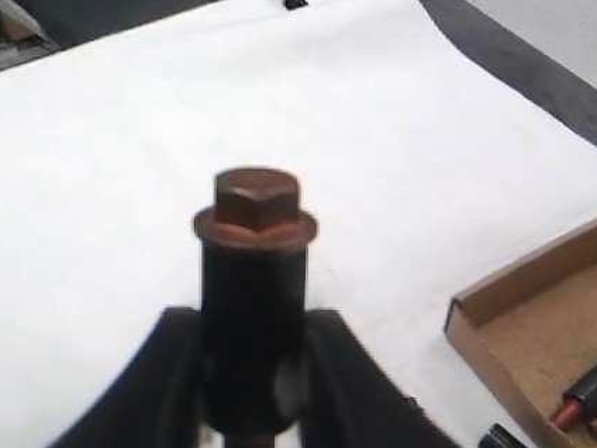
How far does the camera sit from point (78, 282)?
0.472 meters

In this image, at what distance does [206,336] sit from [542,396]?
13.75 inches

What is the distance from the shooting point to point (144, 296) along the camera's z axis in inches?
18.26

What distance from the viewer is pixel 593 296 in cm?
46.3

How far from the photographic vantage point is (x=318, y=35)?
637 millimetres

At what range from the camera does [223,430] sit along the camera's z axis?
118 millimetres

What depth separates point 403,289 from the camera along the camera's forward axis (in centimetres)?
46.7

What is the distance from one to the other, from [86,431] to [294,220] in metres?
0.049

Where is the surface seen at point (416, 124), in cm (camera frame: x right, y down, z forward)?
(9.6, -8.2, 57.1)

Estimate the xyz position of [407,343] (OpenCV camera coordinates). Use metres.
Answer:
(0.067, 0.073, 0.442)

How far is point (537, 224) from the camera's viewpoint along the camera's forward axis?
503mm

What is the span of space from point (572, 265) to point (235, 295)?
401 mm

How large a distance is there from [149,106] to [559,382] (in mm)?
381

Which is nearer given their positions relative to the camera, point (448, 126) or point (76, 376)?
point (76, 376)

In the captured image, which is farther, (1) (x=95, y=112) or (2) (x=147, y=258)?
(1) (x=95, y=112)

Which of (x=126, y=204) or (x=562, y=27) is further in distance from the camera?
(x=562, y=27)

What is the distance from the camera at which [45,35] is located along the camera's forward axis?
1.273m
